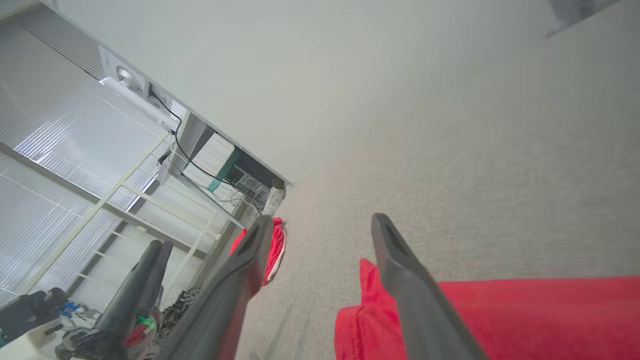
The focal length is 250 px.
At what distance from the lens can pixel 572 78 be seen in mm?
196

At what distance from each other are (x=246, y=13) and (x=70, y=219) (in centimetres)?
230.5

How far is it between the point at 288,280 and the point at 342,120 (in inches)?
22.29

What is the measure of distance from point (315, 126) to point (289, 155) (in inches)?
8.01

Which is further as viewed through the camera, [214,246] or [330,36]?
[214,246]

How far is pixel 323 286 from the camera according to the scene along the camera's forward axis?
29.0 centimetres

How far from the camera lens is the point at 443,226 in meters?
0.209

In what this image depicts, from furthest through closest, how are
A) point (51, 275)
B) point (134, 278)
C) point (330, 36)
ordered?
point (51, 275)
point (330, 36)
point (134, 278)

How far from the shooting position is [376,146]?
0.412 m

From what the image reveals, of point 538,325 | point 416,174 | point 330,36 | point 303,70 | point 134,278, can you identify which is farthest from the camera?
point 303,70

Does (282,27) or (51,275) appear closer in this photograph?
(282,27)

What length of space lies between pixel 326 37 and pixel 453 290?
63.7cm

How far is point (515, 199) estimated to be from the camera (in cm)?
17.4

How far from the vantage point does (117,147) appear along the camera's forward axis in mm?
2095

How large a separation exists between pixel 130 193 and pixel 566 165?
2695mm

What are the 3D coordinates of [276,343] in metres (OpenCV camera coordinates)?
(-0.054, 0.180, 0.308)

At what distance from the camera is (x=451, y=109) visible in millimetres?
307

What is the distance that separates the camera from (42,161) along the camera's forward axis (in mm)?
1802

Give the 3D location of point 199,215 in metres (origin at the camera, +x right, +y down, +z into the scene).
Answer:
(-1.199, 0.150, 2.449)

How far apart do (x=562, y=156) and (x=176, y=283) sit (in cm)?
267.7

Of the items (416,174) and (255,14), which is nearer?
(416,174)

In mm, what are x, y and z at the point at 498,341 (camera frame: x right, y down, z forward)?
(97, 76, 129)

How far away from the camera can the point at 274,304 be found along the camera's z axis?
360mm
